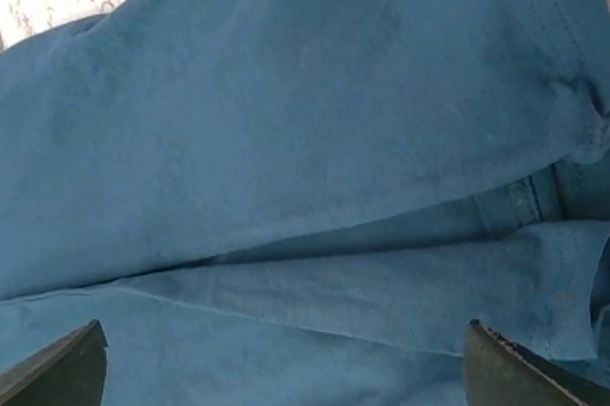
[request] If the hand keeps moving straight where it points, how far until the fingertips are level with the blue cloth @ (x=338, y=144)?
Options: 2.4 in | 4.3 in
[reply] 4.3 in
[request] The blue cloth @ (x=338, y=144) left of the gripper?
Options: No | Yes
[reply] No
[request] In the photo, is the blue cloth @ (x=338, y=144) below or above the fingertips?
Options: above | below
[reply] above
